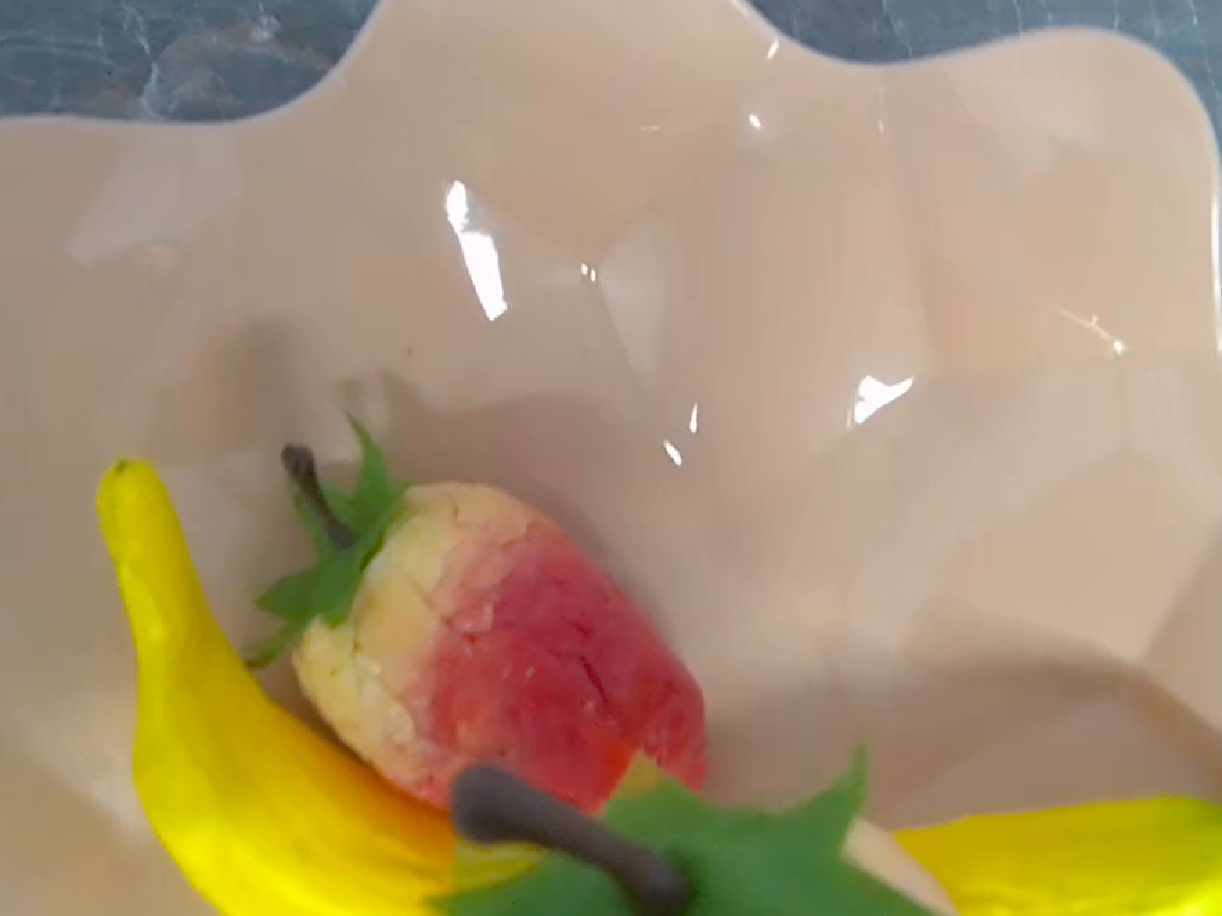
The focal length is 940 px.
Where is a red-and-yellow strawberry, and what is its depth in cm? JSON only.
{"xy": [478, 649], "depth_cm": 14.7}
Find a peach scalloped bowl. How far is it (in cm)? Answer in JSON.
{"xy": [800, 309], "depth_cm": 17.2}
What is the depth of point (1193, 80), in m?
0.220
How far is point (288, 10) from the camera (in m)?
0.207
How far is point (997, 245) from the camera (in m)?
0.159
